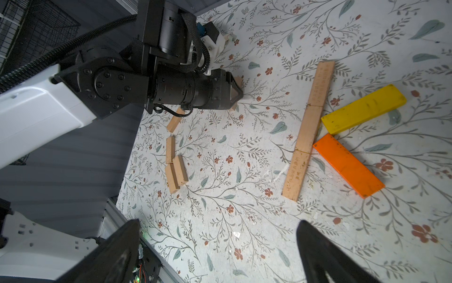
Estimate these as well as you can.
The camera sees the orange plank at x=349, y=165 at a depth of 222 mm.
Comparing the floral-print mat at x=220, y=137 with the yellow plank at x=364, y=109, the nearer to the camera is the yellow plank.
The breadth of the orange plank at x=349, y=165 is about 30 mm.
